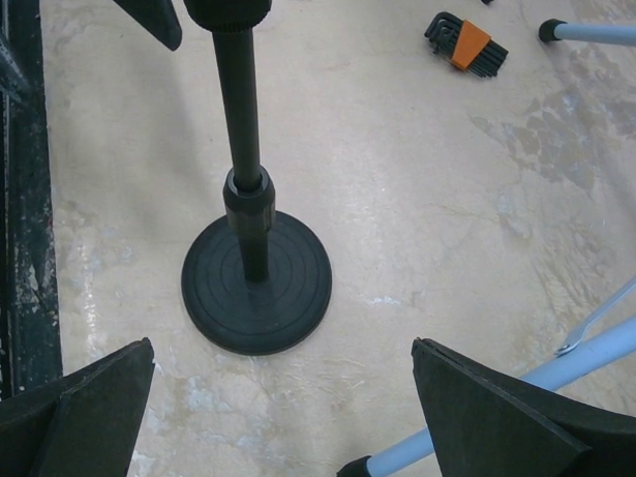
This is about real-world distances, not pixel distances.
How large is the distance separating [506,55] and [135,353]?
0.434m

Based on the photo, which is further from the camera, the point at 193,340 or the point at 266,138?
the point at 266,138

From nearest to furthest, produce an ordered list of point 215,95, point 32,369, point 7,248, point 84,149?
point 32,369, point 7,248, point 84,149, point 215,95

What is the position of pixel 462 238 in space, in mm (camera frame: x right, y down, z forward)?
(114, 0, 363)

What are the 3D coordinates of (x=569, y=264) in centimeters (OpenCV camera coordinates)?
(19.6, 2.0, 36.3)

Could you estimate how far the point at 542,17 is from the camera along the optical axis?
0.468 meters

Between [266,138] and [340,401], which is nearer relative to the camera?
[340,401]

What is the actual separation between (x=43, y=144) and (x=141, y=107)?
0.087 metres

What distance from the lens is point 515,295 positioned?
0.349 metres

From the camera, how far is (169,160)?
0.365m

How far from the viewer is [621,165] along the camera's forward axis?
0.405 m

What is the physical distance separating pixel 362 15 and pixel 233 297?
0.313 m

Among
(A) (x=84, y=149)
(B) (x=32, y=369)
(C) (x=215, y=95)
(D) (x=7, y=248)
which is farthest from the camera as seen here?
(C) (x=215, y=95)

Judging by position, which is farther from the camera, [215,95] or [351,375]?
[215,95]

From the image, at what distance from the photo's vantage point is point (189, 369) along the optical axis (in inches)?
11.99

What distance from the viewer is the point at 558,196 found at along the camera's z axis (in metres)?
0.387

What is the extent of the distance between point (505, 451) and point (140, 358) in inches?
3.82

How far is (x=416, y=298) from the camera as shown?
0.340m

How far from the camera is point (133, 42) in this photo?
40.9cm

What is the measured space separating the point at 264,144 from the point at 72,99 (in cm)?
17.5

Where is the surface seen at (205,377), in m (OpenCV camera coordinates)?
(-0.078, 0.095, 0.303)

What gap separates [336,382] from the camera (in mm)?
311

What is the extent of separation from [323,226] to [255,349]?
11.0 centimetres
